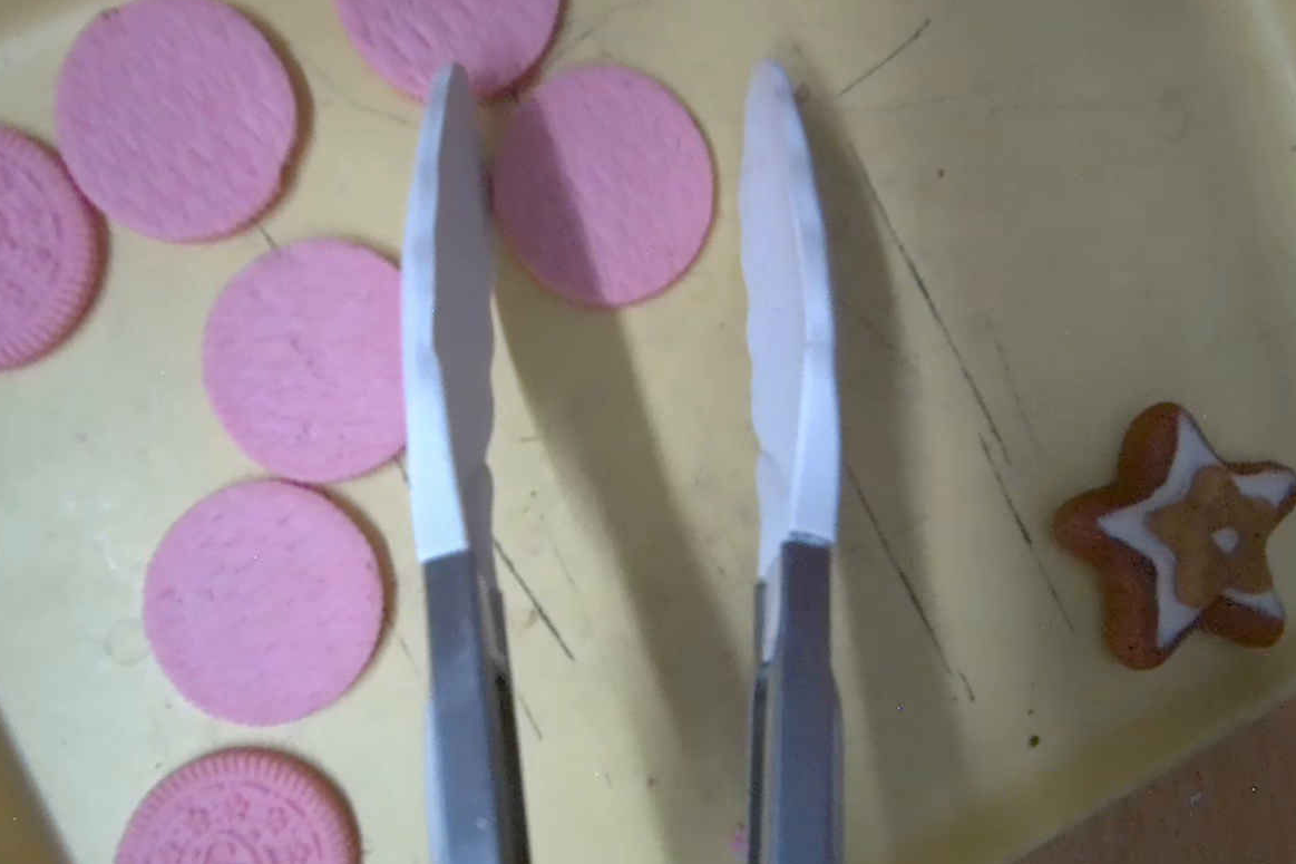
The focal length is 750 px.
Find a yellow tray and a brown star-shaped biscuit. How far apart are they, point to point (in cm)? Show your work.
Yellow tray: at (1127, 209), depth ≈ 16.1 cm
Brown star-shaped biscuit: at (1171, 528), depth ≈ 14.8 cm
Gap in the image plane ≈ 6.4 cm
Depth gap = 16.1 − 14.8 = 1.3 cm
Total distance = √(gap in the image plane² + depth gap²) = √(6.4² + 1.3²) = 6.5 cm
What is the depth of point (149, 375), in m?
0.142
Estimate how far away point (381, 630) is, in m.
0.147
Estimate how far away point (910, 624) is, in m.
0.158
